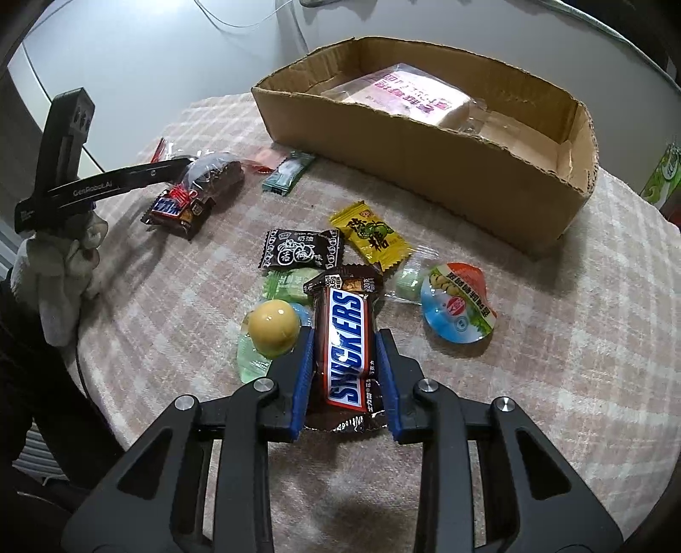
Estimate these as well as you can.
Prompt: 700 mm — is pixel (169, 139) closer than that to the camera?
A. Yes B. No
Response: A

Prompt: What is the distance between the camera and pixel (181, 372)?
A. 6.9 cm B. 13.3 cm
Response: B

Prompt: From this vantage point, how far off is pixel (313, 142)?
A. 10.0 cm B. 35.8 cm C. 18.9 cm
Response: C

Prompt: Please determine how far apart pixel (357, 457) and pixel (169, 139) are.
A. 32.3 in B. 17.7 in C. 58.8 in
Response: B

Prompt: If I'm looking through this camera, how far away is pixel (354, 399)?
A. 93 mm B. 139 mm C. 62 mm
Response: A

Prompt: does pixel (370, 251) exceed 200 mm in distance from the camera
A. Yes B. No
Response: B

